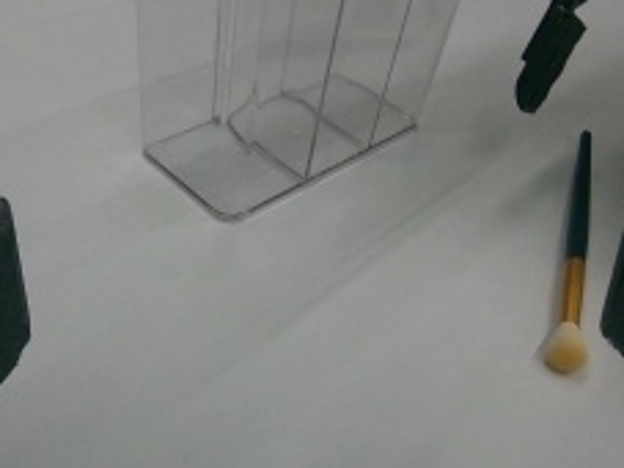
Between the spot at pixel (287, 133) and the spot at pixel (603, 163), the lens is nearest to the spot at pixel (287, 133).
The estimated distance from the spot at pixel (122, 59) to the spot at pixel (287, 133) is five inches.
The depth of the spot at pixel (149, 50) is eight inches.
